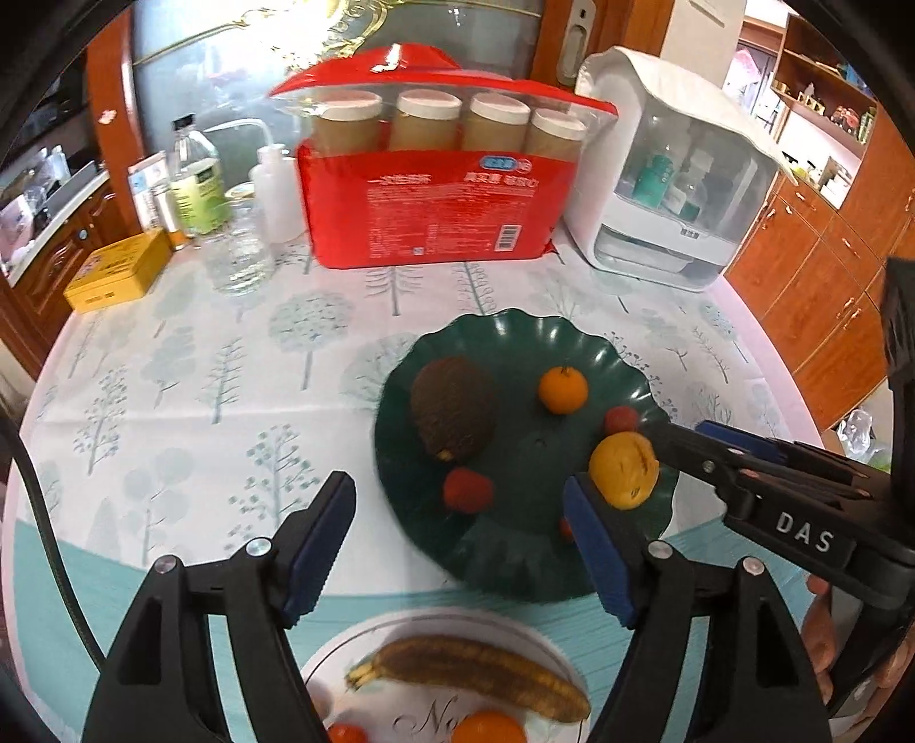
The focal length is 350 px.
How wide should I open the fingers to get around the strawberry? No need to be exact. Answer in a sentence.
I'd say 0.03 m.
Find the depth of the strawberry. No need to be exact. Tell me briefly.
Approximately 0.21 m.
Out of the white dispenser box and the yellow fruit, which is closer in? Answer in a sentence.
The yellow fruit is nearer the lens.
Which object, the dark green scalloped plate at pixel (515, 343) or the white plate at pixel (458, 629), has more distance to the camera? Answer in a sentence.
My answer is the dark green scalloped plate.
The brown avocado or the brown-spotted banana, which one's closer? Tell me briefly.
Closer: the brown-spotted banana
